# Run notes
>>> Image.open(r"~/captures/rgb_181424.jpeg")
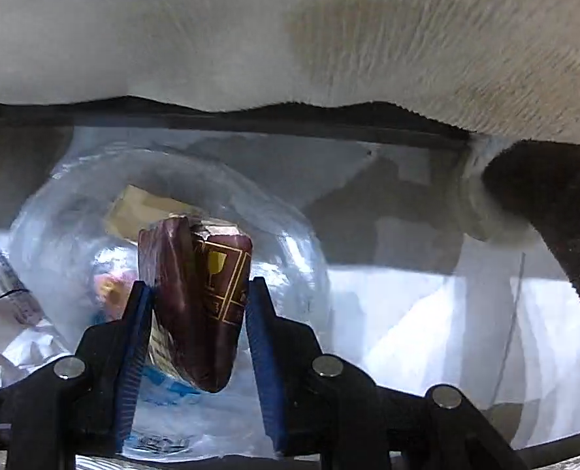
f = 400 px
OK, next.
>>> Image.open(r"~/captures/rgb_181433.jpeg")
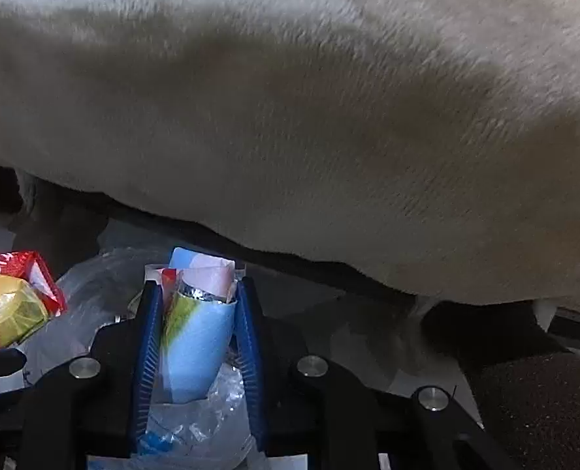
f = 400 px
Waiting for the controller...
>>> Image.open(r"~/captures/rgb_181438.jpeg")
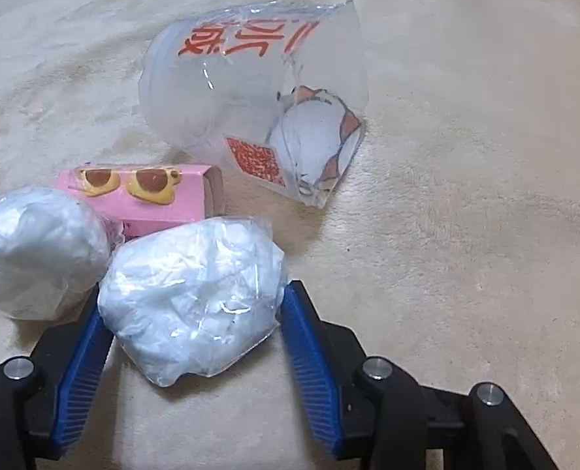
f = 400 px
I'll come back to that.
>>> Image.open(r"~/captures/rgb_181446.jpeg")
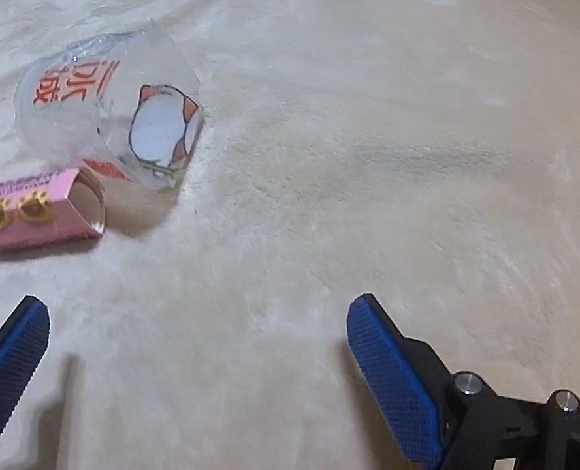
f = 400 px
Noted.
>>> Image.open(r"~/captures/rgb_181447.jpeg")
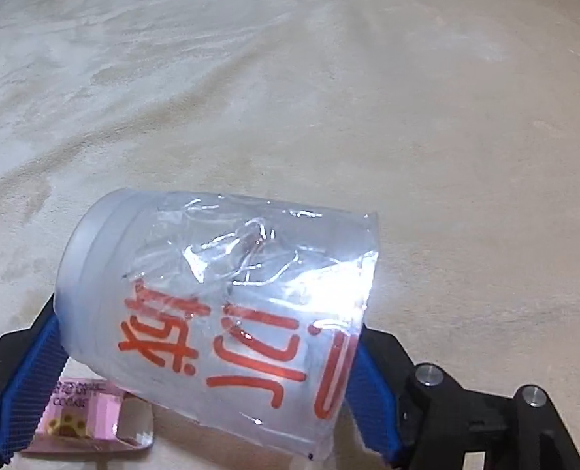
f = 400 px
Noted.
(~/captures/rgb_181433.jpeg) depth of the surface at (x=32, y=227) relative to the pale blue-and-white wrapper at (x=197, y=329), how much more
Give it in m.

0.369 meters.

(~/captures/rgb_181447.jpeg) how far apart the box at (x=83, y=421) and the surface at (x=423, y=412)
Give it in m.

Looks like 0.103 meters.

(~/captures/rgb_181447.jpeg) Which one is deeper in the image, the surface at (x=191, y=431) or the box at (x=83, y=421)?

The surface at (x=191, y=431), it's more distant.

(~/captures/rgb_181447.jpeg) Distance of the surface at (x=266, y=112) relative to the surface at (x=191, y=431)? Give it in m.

My estimate is 0.190 meters.

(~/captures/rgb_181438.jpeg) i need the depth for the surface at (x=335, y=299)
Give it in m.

That's 0.134 meters.

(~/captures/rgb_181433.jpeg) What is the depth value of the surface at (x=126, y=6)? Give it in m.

That's 0.094 meters.

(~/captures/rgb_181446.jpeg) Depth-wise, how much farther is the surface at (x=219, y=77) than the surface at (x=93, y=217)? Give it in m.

Just about 0.075 meters.

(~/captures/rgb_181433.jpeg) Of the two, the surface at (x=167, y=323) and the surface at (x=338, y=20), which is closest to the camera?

I'd say the surface at (x=338, y=20).

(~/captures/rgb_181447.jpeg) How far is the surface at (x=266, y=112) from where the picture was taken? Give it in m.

0.247 meters or so.

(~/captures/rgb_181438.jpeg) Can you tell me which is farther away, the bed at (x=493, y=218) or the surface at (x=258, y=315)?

The bed at (x=493, y=218) is the more distant one.

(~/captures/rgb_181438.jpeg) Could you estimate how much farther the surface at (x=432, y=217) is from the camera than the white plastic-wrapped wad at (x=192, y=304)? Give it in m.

It's 0.050 meters deeper.

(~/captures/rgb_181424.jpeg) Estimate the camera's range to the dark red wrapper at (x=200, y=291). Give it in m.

Close to 0.117 meters.

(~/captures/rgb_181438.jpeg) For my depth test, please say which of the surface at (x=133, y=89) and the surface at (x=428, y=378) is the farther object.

The surface at (x=133, y=89) is the farther one.

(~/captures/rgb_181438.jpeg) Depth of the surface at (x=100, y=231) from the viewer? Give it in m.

I'd estimate 0.110 meters.

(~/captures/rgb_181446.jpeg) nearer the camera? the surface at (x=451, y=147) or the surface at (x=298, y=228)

The surface at (x=298, y=228) is nearer.

